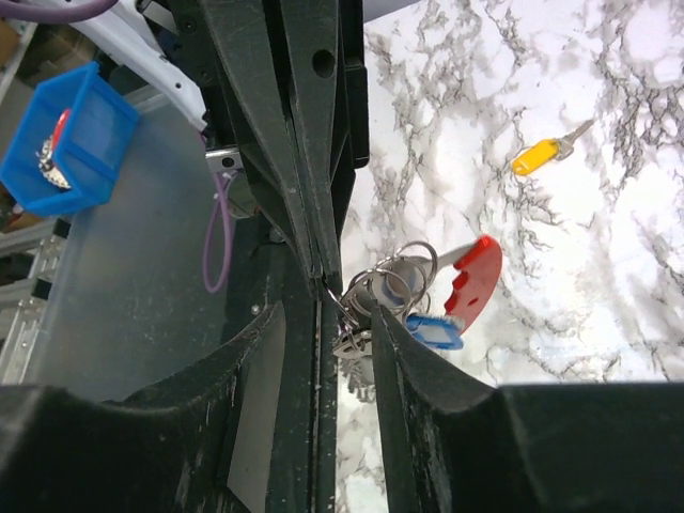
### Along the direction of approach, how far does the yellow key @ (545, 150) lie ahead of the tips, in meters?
0.271 meters

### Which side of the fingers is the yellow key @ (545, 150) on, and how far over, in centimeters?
right: 21.0 centimeters

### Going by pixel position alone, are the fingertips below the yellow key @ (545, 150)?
yes

